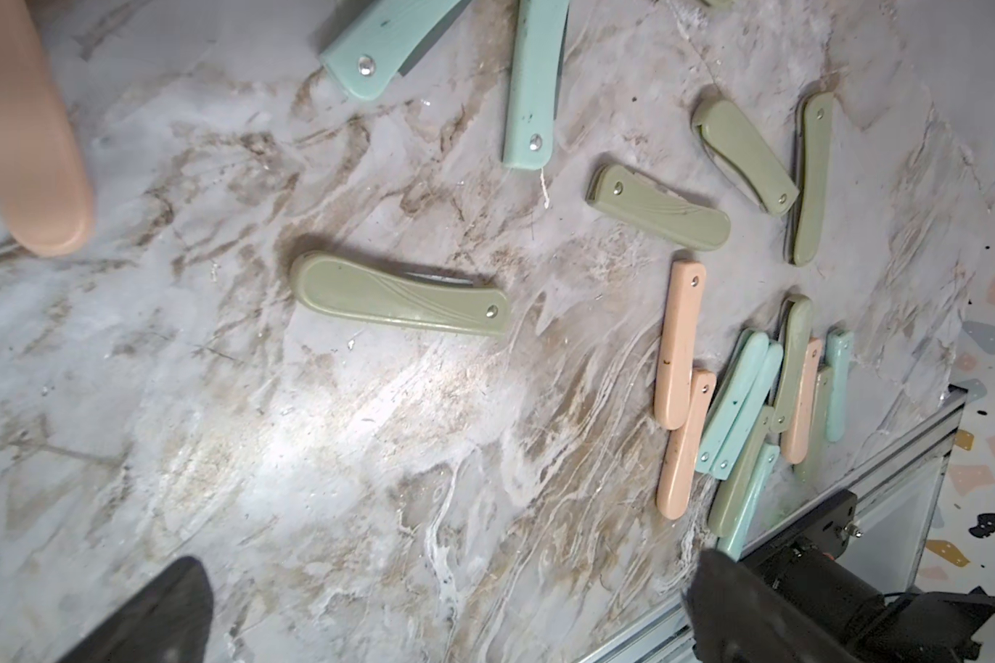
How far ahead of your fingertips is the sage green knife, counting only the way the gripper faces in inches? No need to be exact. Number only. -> 5
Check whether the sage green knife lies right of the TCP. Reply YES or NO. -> NO
